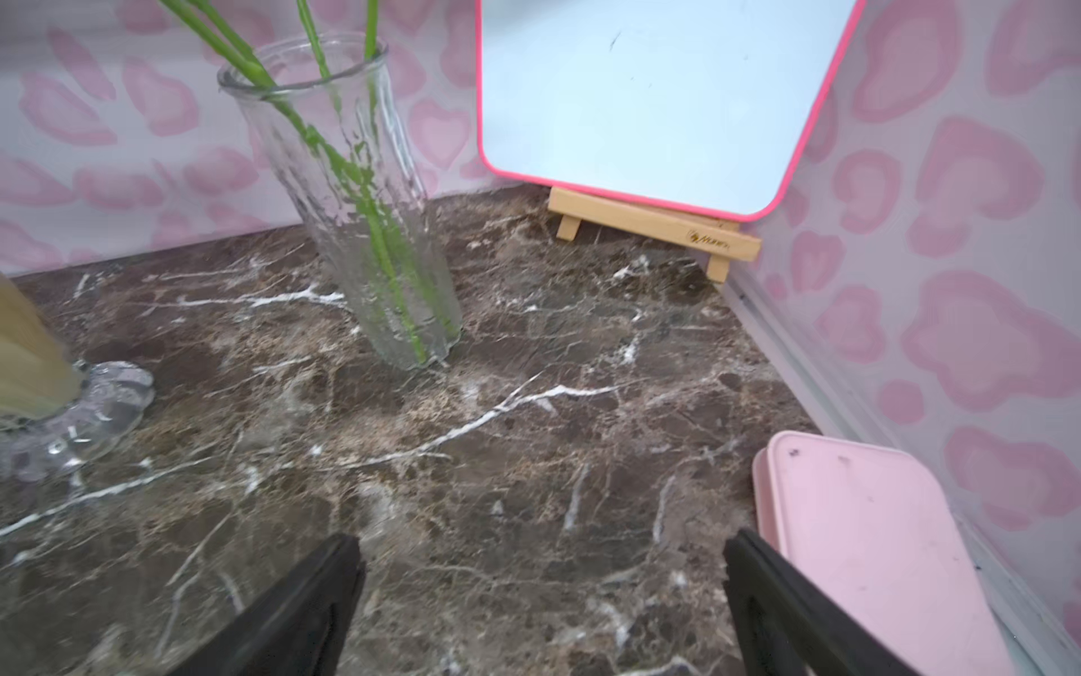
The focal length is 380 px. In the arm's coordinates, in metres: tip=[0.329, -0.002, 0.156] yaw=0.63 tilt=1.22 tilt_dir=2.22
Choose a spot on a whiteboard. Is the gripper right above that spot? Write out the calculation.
Whiteboard: at (655, 102)
Going straight down, the gripper lands at: (555, 642)
Gap right in the image ~ 0.094 m
Gap up in the image ~ 0.320 m
Image right, in the arm's axes = (cos(yaw), sin(yaw)) = (cos(0.63), sin(0.63)) = (0.808, 0.589)
Image up, in the arm's axes = (-sin(yaw), cos(yaw)) = (-0.589, 0.808)
Move = gap right * image right + gap up * image up = 0.094 * (0.808, 0.589) + 0.320 * (-0.589, 0.808) = (-0.113, 0.314) m
New position = tip + move = (0.329, -0.002) + (-0.113, 0.314) = (0.216, 0.312) m
Distance to move = sqrt((-0.113)**2 + 0.314**2) = 0.334 m
Lined up (within 0.02 m)? 0.334 >= 0.02, so no
